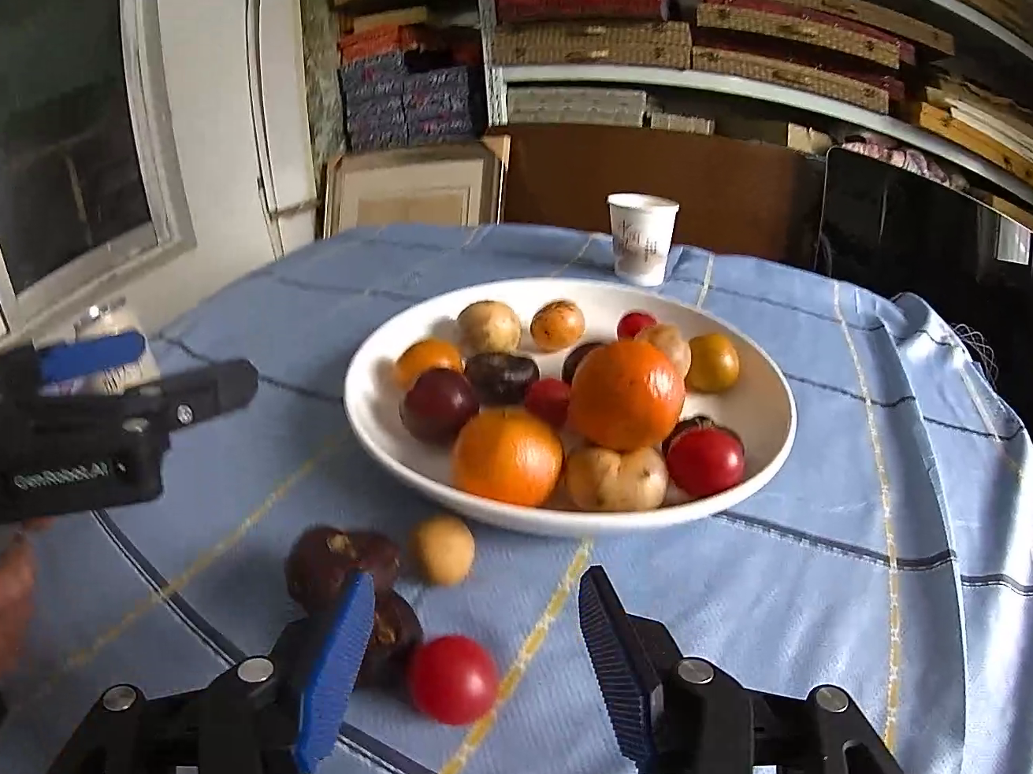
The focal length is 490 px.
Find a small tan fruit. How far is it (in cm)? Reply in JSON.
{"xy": [442, 542], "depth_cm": 19.0}
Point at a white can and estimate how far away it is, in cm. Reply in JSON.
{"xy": [101, 321], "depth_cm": 29.3}
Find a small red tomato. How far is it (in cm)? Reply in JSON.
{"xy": [451, 669], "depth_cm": 14.5}
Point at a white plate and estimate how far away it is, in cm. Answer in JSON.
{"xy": [757, 406], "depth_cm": 25.0}
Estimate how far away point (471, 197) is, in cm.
125.6
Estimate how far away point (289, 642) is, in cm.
8.6
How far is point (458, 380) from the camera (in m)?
0.24
